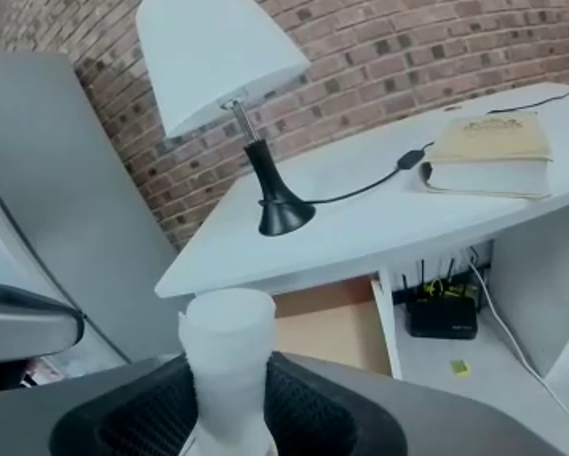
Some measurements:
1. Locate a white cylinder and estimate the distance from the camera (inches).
(229, 373), 3.4 in
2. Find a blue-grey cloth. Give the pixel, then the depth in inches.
No blue-grey cloth in view, so I can't say.
